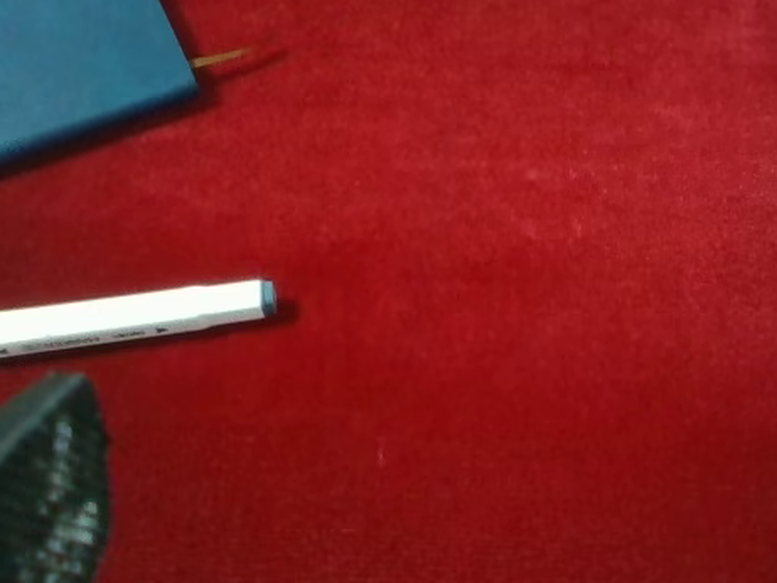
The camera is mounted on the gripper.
How far does the arm still need to advance before the fingertips are even with the pen at (x=85, y=320)? 10.0 inches
how far left-right is the pen at (x=85, y=320) relative to the hand 5.9 inches to the left
